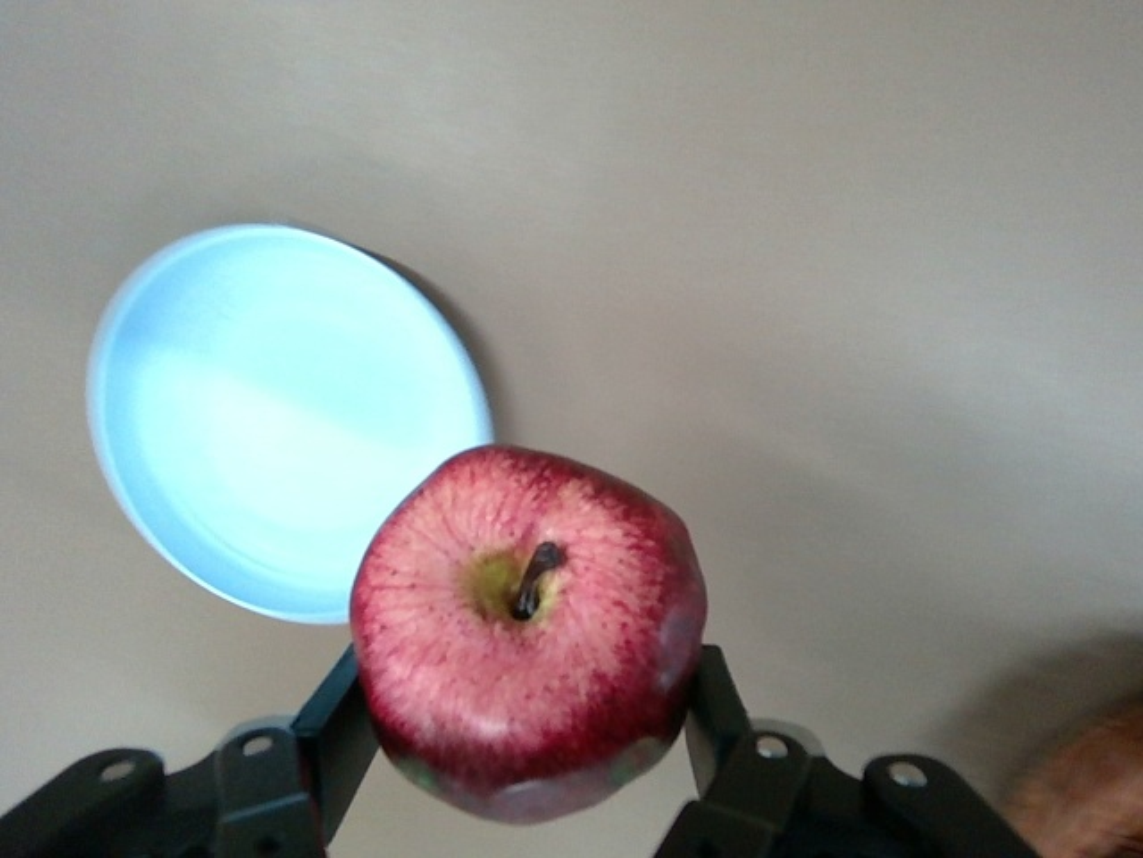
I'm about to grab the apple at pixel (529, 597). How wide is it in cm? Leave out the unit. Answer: 7
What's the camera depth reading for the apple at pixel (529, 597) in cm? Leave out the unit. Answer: 13
